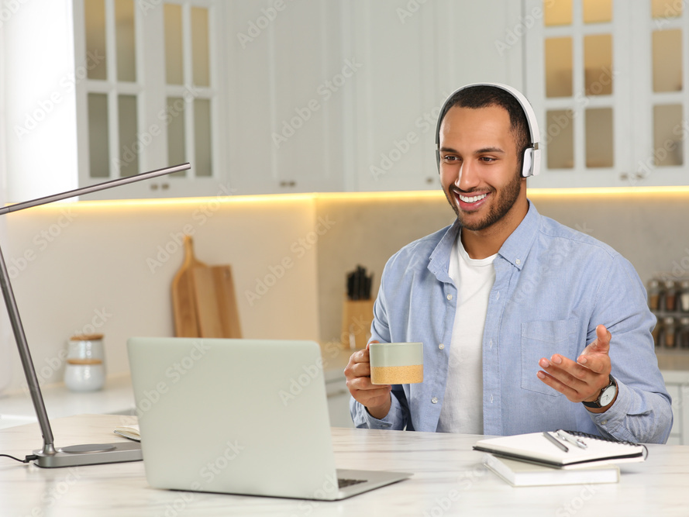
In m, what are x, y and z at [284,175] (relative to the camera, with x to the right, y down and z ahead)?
(-0.25, -0.35, 3.86)

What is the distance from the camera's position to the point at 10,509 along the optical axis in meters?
1.26

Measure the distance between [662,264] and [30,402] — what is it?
8.47ft

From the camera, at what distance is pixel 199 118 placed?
11.5 ft

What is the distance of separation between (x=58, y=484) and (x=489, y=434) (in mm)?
880

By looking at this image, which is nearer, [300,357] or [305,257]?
[300,357]

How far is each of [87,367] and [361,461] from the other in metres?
1.94

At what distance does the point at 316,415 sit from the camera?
4.01 feet

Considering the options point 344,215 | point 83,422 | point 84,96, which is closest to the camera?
point 83,422

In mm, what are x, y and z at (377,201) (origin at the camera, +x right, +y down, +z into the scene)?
(157, -277, 4459)

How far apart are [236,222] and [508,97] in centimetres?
228

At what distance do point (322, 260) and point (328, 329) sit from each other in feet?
1.13

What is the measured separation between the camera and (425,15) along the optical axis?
389 centimetres

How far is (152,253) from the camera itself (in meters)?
3.71

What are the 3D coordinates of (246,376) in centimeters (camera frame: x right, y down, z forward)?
(-13, 16, 125)

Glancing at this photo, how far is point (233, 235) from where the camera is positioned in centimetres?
410

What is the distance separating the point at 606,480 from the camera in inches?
50.2

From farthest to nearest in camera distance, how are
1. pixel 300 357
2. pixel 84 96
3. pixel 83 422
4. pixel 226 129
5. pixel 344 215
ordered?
pixel 344 215
pixel 226 129
pixel 84 96
pixel 83 422
pixel 300 357

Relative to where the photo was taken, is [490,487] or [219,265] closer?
[490,487]

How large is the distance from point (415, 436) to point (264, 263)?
2.69m

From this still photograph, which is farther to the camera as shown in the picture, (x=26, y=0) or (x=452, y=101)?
(x=26, y=0)

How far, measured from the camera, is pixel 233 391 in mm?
1264

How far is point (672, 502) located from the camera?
1.18 metres
